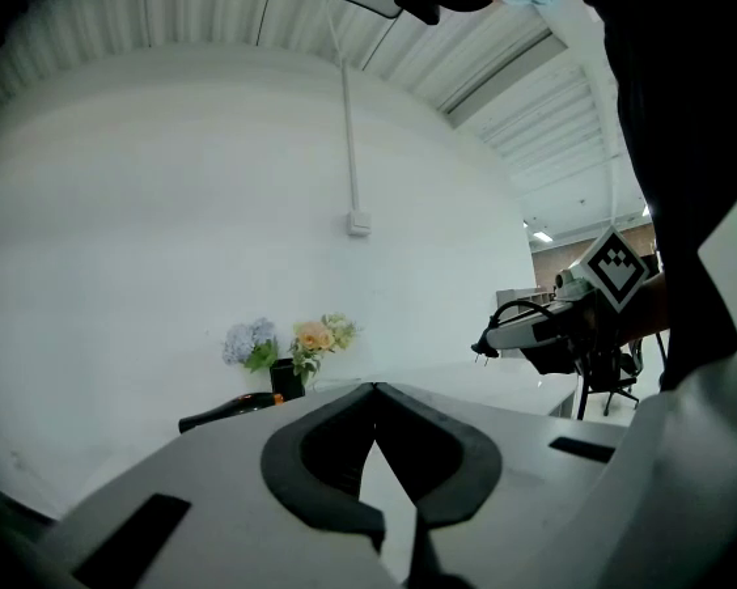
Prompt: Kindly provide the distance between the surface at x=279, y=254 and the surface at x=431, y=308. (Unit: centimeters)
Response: 70.5 centimeters

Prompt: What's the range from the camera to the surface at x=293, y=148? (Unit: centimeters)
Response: 70.3 centimeters

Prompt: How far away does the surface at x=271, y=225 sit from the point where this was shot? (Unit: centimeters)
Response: 63.7 centimeters

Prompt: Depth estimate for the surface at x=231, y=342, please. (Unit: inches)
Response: 14.4 inches

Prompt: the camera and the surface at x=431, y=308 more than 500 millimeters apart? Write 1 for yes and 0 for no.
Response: 1

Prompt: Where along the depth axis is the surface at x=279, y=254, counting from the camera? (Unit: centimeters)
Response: 64.0 centimeters

